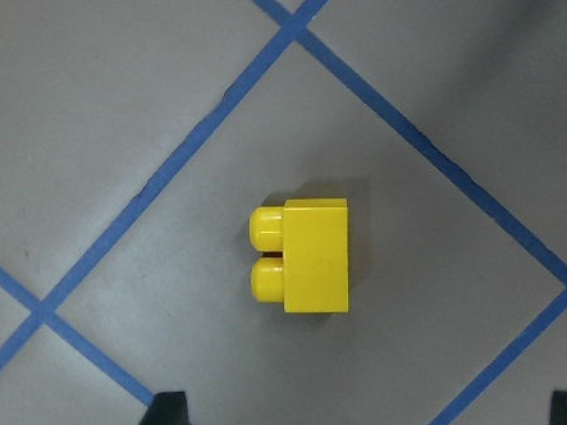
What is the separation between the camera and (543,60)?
34.0 cm

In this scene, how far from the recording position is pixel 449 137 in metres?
0.35

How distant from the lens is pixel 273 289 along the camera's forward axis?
35.0 cm

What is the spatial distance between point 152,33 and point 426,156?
0.585 feet

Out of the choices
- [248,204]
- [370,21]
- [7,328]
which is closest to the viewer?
[370,21]

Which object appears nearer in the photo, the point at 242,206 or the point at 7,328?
the point at 242,206

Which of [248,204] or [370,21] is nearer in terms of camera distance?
[370,21]

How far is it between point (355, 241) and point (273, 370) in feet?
0.33

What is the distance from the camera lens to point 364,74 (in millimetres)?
348

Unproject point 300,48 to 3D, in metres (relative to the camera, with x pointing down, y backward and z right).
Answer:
(-0.097, -0.347, 0.010)

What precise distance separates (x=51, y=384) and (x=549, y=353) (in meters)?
0.32

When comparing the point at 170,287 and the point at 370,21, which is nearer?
the point at 370,21

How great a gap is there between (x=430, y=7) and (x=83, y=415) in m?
0.34

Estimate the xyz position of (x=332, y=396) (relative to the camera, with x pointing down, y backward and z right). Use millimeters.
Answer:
(119, -389, 32)

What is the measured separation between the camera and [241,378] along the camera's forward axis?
0.39 metres

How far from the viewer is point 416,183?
14.12 inches

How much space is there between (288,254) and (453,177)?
0.11 meters

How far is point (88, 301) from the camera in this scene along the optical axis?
1.266ft

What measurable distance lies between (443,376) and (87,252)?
0.783ft

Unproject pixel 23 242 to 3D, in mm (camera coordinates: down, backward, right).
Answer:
(18, -381, -160)

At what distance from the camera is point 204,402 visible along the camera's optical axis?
39.5 cm

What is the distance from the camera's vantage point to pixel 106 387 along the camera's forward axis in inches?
15.62

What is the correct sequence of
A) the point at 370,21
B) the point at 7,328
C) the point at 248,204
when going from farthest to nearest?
1. the point at 7,328
2. the point at 248,204
3. the point at 370,21
